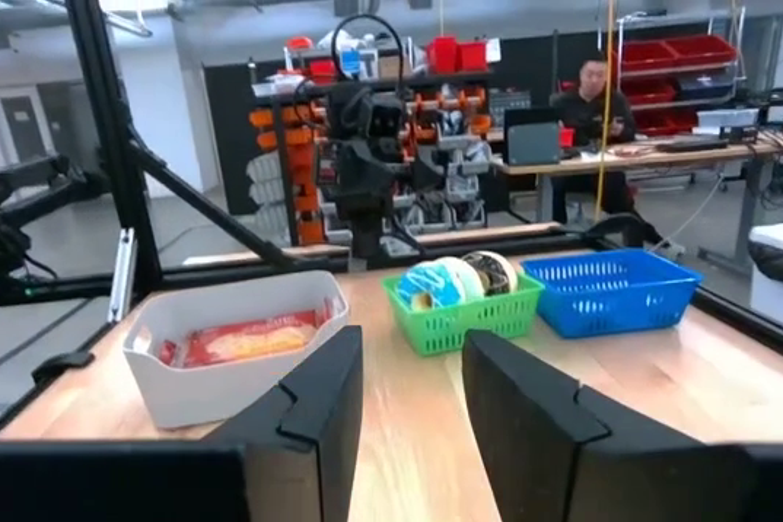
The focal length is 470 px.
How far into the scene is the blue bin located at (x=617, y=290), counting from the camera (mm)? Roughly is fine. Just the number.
466
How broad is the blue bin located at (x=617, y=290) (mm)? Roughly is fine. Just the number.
154
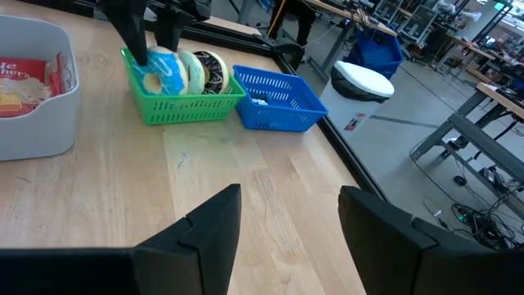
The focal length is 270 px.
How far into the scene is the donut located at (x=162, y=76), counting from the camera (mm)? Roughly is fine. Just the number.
331
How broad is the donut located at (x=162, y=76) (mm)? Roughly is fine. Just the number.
68
